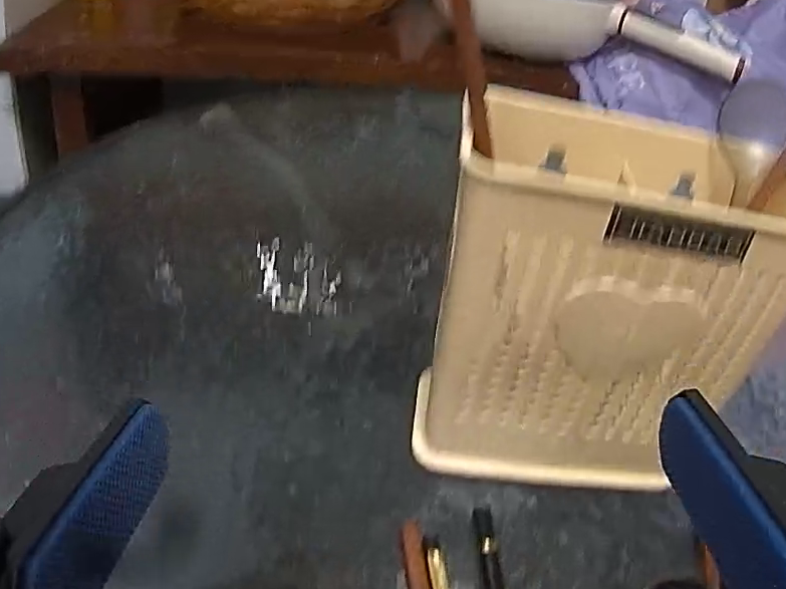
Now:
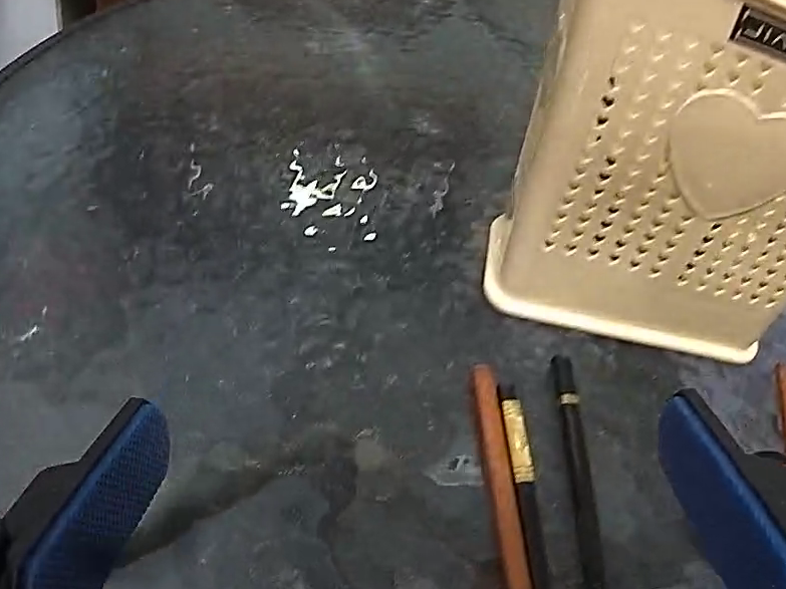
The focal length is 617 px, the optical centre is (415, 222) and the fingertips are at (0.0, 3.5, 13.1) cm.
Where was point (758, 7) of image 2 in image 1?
[629, 208]
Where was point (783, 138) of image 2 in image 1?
[666, 316]
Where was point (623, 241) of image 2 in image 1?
[528, 409]
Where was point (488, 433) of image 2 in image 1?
[414, 584]
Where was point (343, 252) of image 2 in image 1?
[300, 381]
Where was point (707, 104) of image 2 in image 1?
[586, 300]
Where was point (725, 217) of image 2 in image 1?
[621, 378]
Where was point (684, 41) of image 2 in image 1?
[561, 246]
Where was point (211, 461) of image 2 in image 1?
out of view
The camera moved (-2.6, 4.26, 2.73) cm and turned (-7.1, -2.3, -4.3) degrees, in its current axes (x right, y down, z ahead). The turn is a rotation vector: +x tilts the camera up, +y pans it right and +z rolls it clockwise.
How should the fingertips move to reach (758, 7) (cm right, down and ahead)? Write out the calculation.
Match in image 1: (629, 208)
Lens distortion: too large to triangulate
Estimated depth ≈ 15.6 cm
Right of the camera ≈ 10.3 cm
Down from the camera ≈ -6.4 cm
Offset = (right, down, depth) - fingertips = (10.3, -6.4, 15.6) - (0.0, 3.5, 13.1) = (10.3, -9.9, 2.5) cm
If I closed now, would that point be between the fingertips? no
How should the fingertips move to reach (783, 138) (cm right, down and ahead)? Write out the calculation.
Match in image 1: (666, 316)
Lens distortion: too large to triangulate
Estimated depth ≈ 18.1 cm
Right of the camera ≈ 12.5 cm
Down from the camera ≈ -2.8 cm
Offset = (right, down, depth) - fingertips = (12.5, -2.8, 18.1) - (0.0, 3.5, 13.1) = (12.5, -6.3, 5.0) cm
If I closed now, would that point be between the fingertips? no
